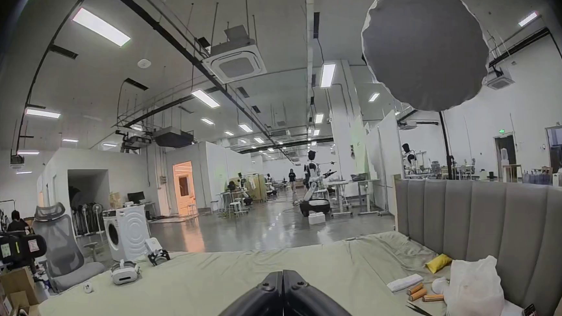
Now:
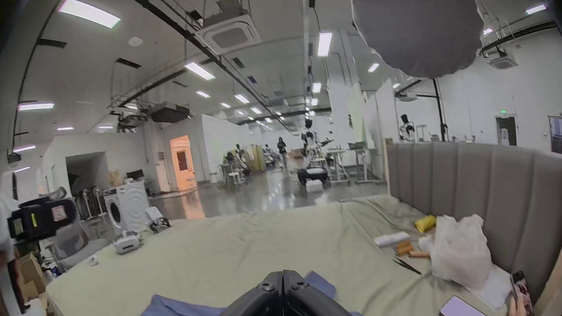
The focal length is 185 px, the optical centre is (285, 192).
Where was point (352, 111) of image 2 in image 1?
[355, 142]
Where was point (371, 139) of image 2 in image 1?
[373, 170]
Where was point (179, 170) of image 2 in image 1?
[180, 195]
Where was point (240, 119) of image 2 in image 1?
[243, 148]
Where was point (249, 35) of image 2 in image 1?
[254, 65]
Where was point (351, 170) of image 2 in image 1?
[353, 201]
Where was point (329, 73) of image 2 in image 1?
[332, 103]
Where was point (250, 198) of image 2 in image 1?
[251, 228]
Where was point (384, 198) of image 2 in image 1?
[393, 235]
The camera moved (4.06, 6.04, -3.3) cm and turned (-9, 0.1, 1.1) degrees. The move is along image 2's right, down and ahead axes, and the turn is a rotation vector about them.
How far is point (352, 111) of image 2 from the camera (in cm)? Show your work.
Same point in image 1: (355, 142)
Lens distortion: too large to triangulate
Depth ≈ 413.7 cm
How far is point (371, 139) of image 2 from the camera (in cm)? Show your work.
Same point in image 1: (373, 170)
Lens distortion: too large to triangulate
Depth ≈ 355.6 cm
